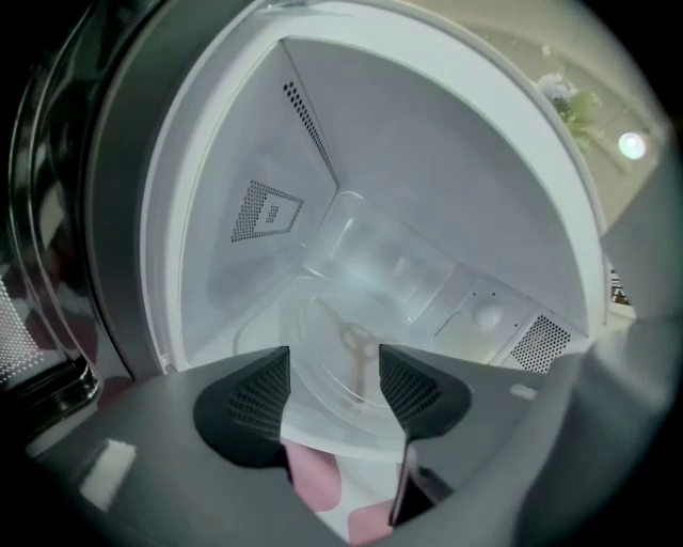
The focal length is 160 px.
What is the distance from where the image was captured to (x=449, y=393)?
40mm

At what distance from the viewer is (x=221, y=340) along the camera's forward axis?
11.8 cm

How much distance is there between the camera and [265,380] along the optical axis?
0.065m

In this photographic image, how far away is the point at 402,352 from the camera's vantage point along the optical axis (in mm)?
79

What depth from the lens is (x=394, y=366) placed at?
0.252 ft

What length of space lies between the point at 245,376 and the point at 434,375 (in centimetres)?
7.7

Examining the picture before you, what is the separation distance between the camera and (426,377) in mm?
52

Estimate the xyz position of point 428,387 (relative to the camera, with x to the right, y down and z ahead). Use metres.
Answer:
(0.036, 0.045, 0.050)

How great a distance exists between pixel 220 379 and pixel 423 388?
84 millimetres

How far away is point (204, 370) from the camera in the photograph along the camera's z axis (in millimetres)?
57

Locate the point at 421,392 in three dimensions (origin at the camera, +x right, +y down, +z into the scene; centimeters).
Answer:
(3.5, 5.0, 5.4)

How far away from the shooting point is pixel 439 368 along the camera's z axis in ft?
0.185

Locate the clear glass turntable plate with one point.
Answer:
(345, 352)
